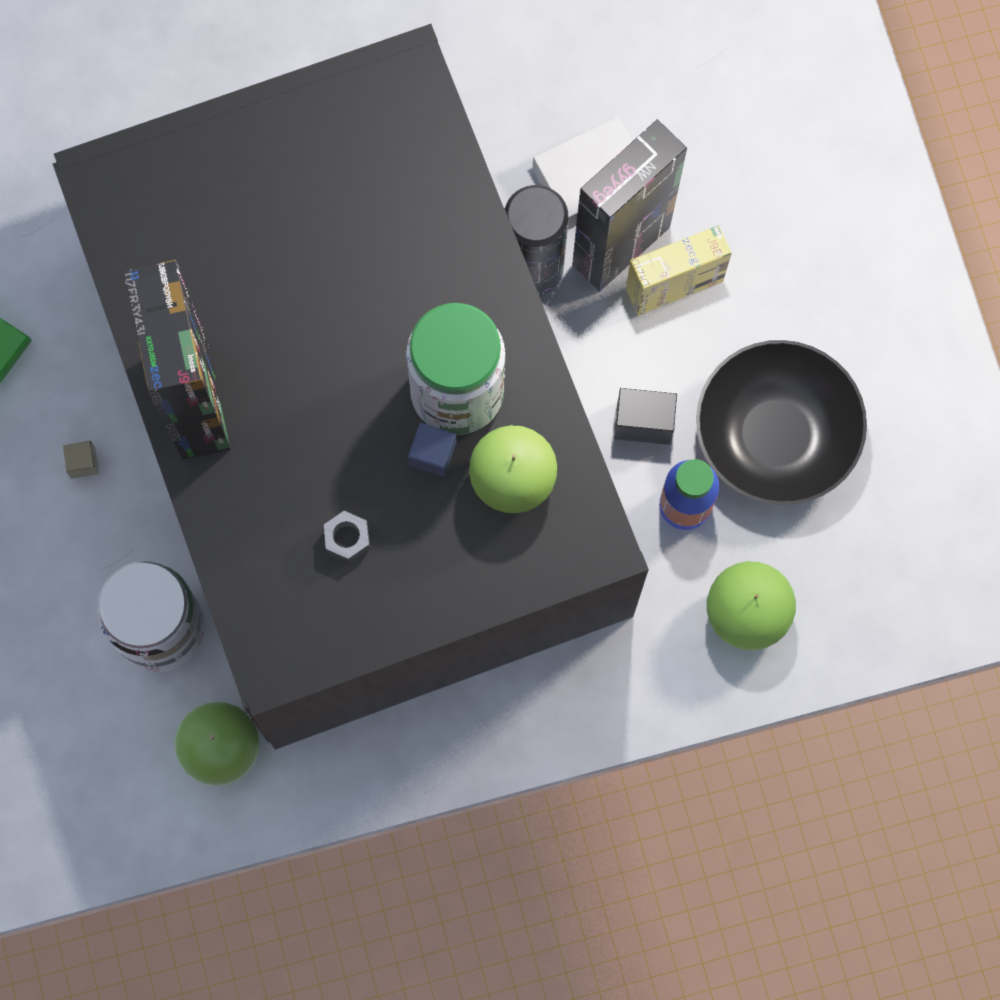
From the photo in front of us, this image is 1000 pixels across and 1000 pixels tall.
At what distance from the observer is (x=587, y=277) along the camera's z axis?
203.8 cm

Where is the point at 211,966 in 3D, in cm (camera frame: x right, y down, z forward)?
(-32.4, 52.3, 265.0)

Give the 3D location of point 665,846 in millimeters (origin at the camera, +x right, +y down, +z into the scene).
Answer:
(188, 394, 2683)

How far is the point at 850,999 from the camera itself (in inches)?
104.12

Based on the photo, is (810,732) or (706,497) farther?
(810,732)

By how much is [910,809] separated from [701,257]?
0.960m

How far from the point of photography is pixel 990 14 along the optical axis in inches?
115.11

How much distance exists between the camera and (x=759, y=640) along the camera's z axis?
192.1 centimetres

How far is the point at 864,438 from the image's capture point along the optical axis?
6.467ft

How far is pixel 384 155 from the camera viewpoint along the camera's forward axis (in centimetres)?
186.5

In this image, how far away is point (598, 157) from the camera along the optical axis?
203.9cm

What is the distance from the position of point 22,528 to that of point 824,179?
29.72 inches

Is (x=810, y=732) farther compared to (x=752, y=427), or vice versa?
(x=810, y=732)

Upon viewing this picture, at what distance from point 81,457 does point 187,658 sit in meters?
0.193

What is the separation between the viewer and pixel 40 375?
2023 mm

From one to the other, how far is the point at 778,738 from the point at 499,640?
0.941 metres

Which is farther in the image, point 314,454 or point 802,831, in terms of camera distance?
point 802,831
